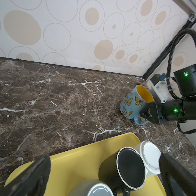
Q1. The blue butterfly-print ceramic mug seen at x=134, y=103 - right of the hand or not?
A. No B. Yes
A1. B

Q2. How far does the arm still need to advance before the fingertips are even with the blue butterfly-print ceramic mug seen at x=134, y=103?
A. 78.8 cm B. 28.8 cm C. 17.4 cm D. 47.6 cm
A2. B

